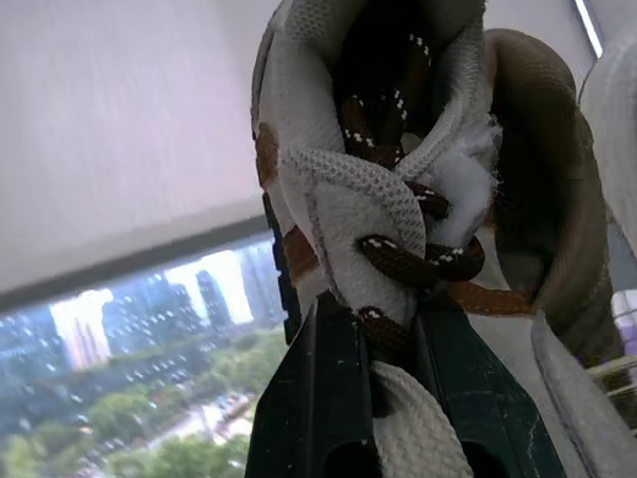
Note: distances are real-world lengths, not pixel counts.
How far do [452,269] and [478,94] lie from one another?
0.037 m

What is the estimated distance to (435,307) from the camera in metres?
0.080

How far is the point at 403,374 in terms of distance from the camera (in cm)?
7.1

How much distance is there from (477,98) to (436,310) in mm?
43

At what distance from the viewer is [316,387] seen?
0.067 meters

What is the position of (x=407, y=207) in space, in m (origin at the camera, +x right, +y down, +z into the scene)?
(0.015, -0.005, 0.079)

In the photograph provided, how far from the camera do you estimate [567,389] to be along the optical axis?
0.074 m

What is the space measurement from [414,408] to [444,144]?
0.159 feet

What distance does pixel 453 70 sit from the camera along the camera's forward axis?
0.311 ft

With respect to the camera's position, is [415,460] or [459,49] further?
[459,49]

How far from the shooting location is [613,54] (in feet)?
0.691

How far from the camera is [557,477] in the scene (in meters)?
0.059

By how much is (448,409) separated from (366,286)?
24 millimetres

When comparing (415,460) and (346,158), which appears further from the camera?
(346,158)

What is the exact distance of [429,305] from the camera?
0.264 ft

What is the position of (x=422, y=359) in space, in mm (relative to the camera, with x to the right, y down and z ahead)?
(16, 19, 74)

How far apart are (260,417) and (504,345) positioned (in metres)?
0.041

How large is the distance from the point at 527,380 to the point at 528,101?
7.5 cm

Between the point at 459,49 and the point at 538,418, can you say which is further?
the point at 459,49

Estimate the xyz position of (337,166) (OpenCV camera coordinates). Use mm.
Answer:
(3, -12, 80)

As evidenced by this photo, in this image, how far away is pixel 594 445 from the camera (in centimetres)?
6.8
